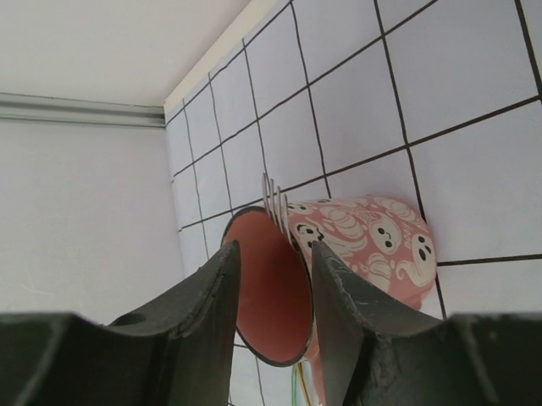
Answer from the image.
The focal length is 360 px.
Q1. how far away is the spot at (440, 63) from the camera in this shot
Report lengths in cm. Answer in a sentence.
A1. It's about 22.5 cm away.

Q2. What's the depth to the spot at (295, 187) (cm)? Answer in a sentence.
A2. It's about 34.7 cm away.

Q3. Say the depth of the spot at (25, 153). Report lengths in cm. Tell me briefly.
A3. Depth: 52.8 cm.

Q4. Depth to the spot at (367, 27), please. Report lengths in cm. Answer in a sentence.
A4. I'd estimate 26.7 cm.

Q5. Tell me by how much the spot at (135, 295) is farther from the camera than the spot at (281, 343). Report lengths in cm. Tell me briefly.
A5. by 37.6 cm

